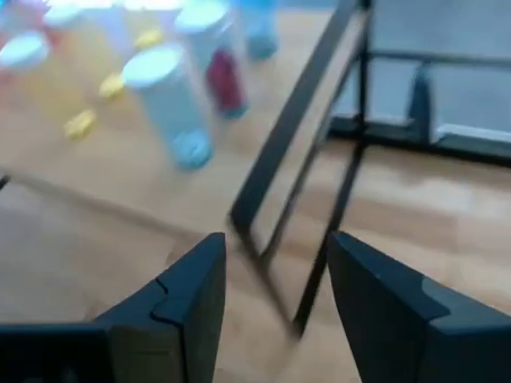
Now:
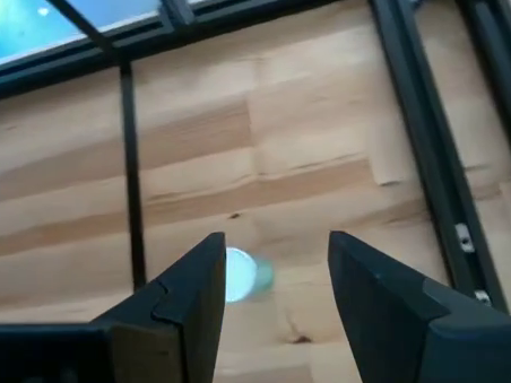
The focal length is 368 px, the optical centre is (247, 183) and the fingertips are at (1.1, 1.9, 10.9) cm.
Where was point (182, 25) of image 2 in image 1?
[426, 142]
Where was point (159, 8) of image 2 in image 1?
[416, 121]
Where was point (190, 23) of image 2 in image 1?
[432, 143]
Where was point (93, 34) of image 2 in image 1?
[365, 115]
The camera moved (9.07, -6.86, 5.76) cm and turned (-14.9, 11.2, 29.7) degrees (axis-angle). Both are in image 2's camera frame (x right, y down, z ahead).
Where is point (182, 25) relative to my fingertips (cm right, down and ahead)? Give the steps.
In image 1: (426, 142)
Lens distortion: small
Without the rotation = (426, 142) rotated by (14.9, -11.2, -29.7) degrees = (290, -20)
Parallax in x = 290 - 182 = 108 px
Pixels from centre = 290 - 247 = 43 px
Depth = (focal length * move right - pixels from centre * move ahead) / parallax = (368 * 9.07 - 43 * 5.76) / 108 = (3337.76 - 247.68) / 108 = 3090.08 / 108 = 28.6 cm
Right of the camera = (x - centre x) * depth / focal length = (182 - 247) * 28.6 / 368 = -5.1 cm
Down from the camera = (y - centre y) * depth / focal length = (25 - 183) * 28.6 / 368 = -12.3 cm
From the fingertips = (right, down, depth) - fingertips = (-5.1, -12.3, 28.6) - (1.1, 1.9, 10.9) = (-6.2, -14.2, 17.7) cm
Would the fingertips close on that exact spot? no
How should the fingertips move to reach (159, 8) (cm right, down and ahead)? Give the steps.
In image 1: (416, 121)
Lens distortion: small
Without the rotation = (416, 121) rotated by (14.9, -11.2, -29.7) degrees = (272, -37)
Parallax in x = 272 - 159 = 113 px
Pixels from centre = 272 - 247 = 25 px
Depth = (focal length * move right - pixels from centre * move ahead) / parallax = (368 * 9.07 - 25 * 5.76) / 113 = (3337.76 - 144) / 113 = 3193.76 / 113 = 28.3 cm
Right of the camera = (x - centre x) * depth / focal length = (159 - 247) * 28.3 / 368 = -6.8 cm
Down from the camera = (y - centre y) * depth / focal length = (8 - 183) * 28.3 / 368 = -13.5 cm
From the fingertips = (right, down, depth) - fingertips = (-6.8, -13.5, 28.3) - (1.1, 1.9, 10.9) = (-7.9, -15.4, 17.4) cm
Would the fingertips close on that exact spot? no
